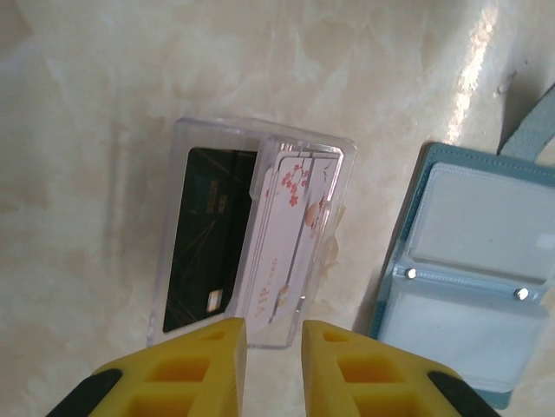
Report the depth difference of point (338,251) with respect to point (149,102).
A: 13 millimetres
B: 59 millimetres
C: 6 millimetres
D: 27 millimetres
D: 27 millimetres
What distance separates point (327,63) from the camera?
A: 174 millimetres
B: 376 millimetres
A: 174 millimetres
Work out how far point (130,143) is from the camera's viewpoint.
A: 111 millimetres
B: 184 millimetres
B: 184 millimetres
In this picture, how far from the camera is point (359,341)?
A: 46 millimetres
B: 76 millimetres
B: 76 millimetres
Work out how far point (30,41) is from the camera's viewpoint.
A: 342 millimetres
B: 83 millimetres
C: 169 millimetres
C: 169 millimetres
